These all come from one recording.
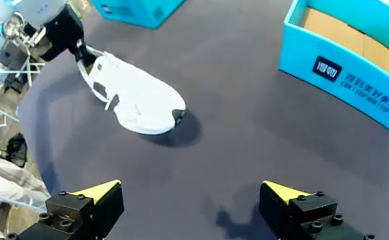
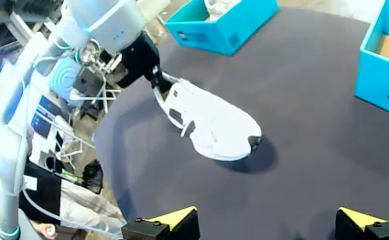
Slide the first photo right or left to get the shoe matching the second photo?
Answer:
right
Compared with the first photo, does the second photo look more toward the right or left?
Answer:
left
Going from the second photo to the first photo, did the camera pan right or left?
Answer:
right
